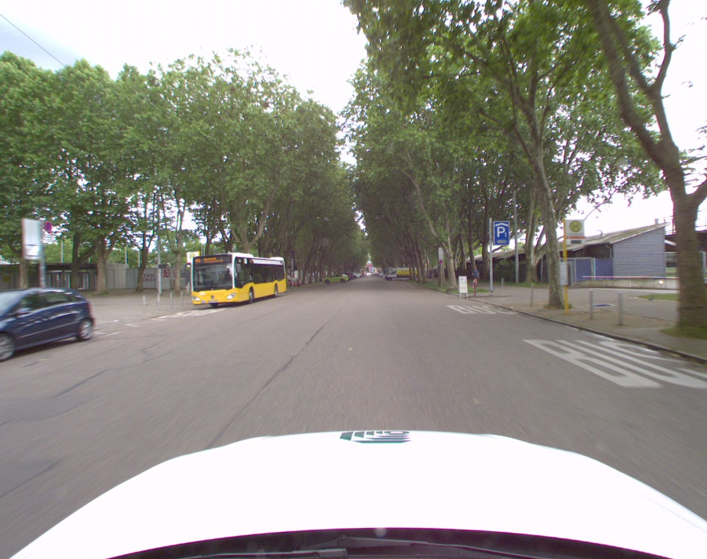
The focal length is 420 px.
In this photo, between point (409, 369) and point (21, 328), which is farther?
point (21, 328)

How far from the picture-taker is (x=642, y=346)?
28.8ft

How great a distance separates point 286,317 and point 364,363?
9.10m

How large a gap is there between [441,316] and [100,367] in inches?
406

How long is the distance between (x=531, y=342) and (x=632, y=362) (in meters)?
2.28

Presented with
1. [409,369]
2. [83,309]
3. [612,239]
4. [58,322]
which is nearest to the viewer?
[409,369]

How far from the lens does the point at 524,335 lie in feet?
33.6

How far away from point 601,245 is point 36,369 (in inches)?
1587

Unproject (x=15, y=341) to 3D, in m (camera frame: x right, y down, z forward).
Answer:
(-7.62, 1.38, 9.95)

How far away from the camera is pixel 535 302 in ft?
63.7

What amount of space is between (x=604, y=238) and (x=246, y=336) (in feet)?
123

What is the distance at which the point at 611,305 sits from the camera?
17005mm

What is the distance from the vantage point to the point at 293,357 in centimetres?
769

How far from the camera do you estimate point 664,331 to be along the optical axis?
9.58 metres

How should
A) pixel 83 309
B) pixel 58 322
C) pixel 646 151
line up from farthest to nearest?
pixel 83 309 > pixel 58 322 > pixel 646 151

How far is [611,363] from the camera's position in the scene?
6989mm

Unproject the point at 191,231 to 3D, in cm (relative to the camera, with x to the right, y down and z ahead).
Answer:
(-1731, -507, 4643)

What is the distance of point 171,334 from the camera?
12.4m

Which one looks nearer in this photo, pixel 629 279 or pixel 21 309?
pixel 21 309

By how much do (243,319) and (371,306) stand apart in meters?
6.08

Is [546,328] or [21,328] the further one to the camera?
[546,328]

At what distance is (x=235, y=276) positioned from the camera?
23.7m

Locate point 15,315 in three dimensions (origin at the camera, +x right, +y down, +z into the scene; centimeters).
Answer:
(-766, 80, 998)
